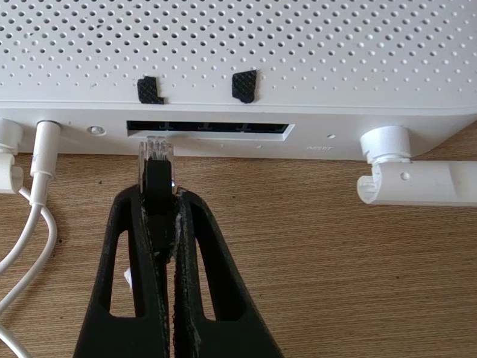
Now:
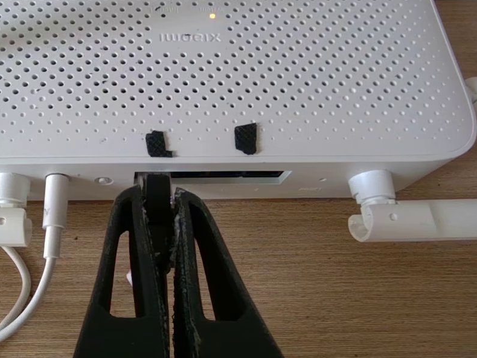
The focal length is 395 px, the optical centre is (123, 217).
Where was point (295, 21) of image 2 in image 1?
out of view
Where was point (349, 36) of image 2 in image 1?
out of view
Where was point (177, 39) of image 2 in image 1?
out of view
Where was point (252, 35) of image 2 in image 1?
out of view
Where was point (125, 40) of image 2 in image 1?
out of view
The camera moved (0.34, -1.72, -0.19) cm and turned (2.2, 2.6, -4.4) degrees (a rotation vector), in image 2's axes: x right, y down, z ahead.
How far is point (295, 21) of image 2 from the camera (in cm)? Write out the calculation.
Same point in image 1: out of view, so can't triangulate
Depth by eye ≈ 14.8 cm
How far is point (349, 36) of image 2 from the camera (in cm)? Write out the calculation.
Same point in image 1: out of view, so can't triangulate
Depth by eye ≈ 14.5 cm
